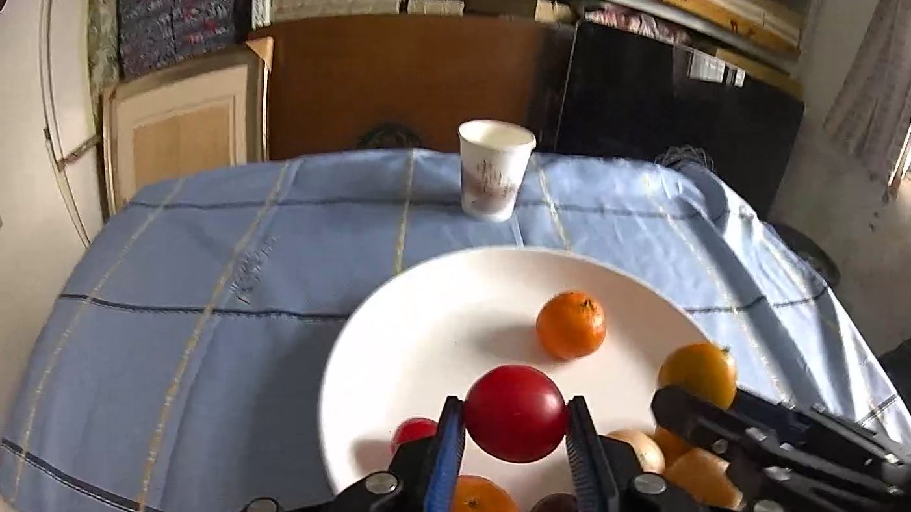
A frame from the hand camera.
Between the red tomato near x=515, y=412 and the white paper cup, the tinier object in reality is the red tomato.
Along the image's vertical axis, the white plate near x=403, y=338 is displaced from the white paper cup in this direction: down.
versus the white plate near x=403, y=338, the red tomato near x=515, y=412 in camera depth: closer
